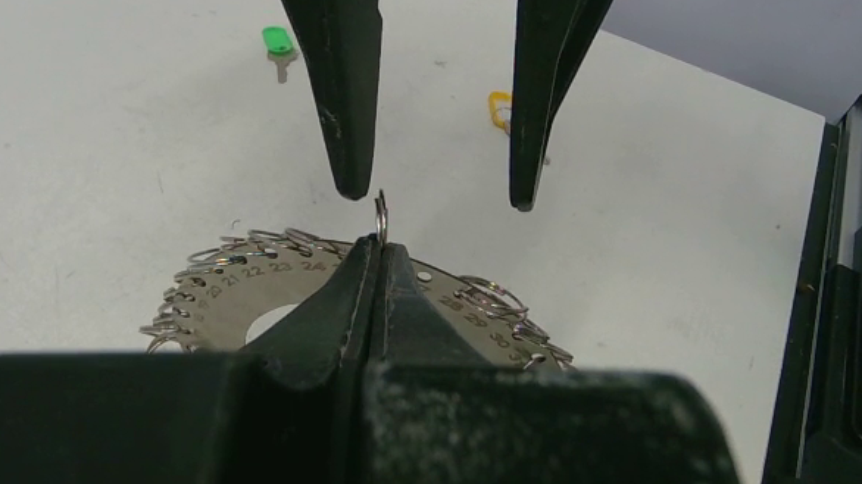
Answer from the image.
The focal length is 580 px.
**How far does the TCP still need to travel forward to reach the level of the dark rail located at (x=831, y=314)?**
0.092 m

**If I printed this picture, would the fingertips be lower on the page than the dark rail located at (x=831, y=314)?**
No

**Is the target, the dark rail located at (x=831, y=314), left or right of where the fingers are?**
Right

